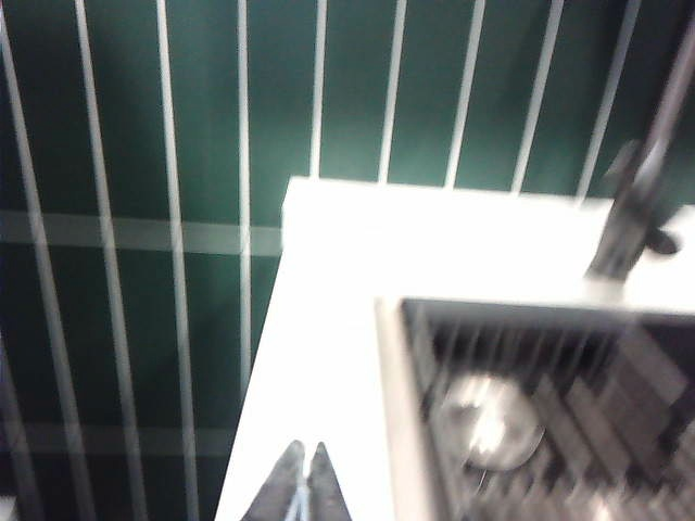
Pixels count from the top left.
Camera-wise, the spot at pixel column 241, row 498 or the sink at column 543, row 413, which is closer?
The spot at pixel column 241, row 498.

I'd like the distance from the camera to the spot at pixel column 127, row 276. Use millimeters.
587 millimeters.

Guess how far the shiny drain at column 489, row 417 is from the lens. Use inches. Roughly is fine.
16 inches.

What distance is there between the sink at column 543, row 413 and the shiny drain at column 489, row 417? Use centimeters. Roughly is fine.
7 centimeters.

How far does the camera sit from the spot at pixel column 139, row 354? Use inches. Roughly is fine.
25 inches.

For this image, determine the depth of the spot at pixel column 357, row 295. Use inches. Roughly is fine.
18 inches.

